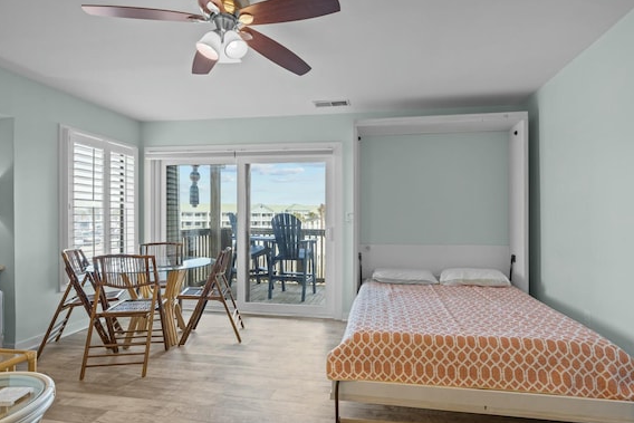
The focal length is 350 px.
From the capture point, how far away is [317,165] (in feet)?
14.0

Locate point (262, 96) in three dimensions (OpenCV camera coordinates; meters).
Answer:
(-0.55, -1.17, 3.62)

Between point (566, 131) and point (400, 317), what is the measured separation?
2.06m

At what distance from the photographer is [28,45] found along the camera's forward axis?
260cm

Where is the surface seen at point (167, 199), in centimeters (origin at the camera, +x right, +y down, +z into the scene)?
(-196, -16, 471)

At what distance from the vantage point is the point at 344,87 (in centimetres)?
333

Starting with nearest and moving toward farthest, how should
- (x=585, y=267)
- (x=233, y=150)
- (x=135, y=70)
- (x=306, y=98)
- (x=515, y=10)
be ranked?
1. (x=515, y=10)
2. (x=585, y=267)
3. (x=135, y=70)
4. (x=306, y=98)
5. (x=233, y=150)

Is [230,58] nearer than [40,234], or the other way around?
[230,58]

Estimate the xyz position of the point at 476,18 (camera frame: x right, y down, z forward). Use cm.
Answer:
(98, -119, 212)

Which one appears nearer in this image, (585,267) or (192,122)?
(585,267)

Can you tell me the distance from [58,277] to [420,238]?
12.3 ft

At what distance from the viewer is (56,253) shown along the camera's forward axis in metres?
3.51

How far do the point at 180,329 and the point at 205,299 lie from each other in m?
0.57

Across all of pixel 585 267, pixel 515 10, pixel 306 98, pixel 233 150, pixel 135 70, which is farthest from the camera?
pixel 233 150

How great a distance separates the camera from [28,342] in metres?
3.22

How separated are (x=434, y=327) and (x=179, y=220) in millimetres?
3641

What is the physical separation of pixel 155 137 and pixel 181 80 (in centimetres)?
163

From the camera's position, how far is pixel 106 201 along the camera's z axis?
162 inches

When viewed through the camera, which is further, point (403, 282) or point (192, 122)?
point (192, 122)

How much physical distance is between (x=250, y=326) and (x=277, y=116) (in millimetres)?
2466

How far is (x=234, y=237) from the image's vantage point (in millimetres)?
4489

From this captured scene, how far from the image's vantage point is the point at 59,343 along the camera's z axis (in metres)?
3.39

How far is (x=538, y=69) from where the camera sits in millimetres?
2845
